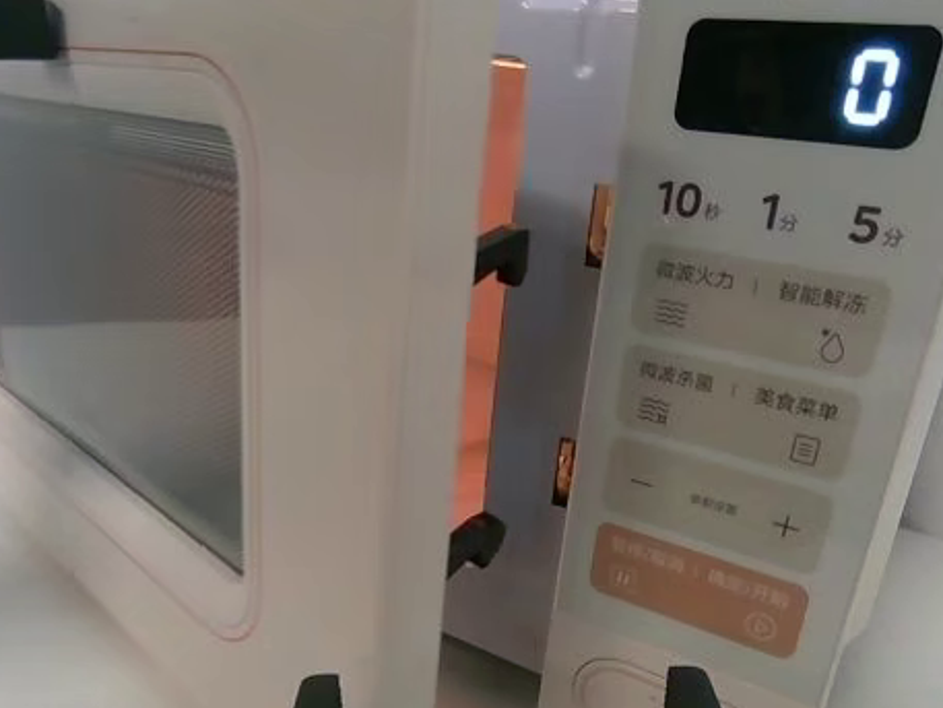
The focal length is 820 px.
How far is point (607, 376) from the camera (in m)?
0.225
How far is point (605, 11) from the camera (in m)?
0.198
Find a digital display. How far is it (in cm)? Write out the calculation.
Pixel: (811, 81)
Edges: (680, 79), (932, 87)
Span in pixels = sqrt((932 - 680)^2 + (87 - 79)^2) = 252 px
Real span: about 5.4 cm
Depth = focal length * real span / span in pixels = 820 * 5.4 / 252 = 17.6 cm
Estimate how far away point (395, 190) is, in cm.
15.1
